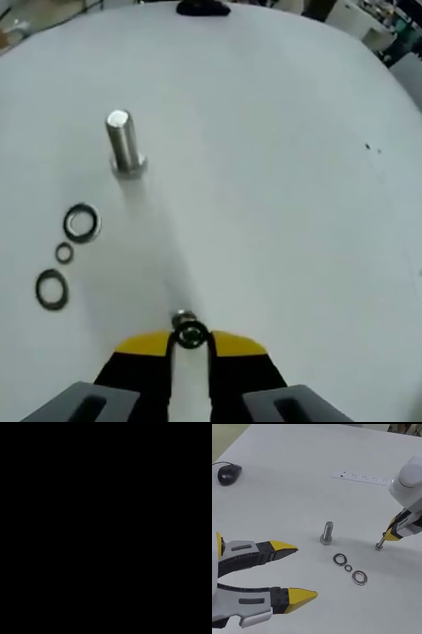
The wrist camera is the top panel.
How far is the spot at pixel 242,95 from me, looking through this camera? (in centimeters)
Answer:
26 cm.
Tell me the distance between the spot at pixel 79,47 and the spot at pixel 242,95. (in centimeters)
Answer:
27 cm.
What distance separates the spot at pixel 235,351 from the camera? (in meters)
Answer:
0.08 m.
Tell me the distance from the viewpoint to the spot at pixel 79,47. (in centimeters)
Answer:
25 cm.
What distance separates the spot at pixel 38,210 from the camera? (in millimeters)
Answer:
166 mm.
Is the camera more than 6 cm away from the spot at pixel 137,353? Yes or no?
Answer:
Yes.
